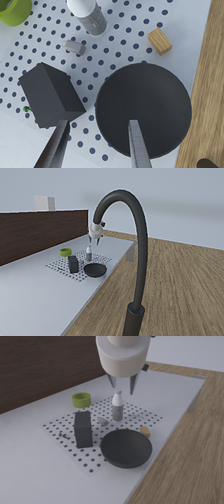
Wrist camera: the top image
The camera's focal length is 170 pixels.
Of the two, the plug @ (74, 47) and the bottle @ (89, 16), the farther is the plug.
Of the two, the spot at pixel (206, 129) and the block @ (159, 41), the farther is the spot at pixel (206, 129).
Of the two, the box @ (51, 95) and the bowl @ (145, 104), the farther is the bowl.
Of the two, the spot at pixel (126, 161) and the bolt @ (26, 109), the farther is the bolt @ (26, 109).
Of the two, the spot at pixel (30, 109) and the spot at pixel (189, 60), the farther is the spot at pixel (30, 109).
